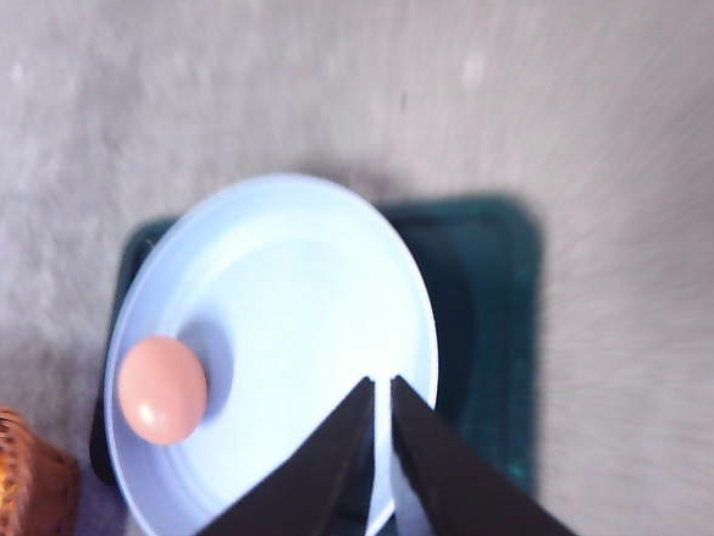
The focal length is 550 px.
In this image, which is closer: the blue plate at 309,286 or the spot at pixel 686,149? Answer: the spot at pixel 686,149
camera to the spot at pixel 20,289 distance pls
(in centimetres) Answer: approximately 42.1 centimetres
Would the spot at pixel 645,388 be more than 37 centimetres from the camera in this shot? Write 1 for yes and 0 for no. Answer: 0
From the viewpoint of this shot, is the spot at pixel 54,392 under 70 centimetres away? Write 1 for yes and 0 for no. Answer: 1
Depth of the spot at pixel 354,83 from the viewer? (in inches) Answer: approximately 12.7 inches
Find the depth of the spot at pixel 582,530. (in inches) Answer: approximately 8.9 inches
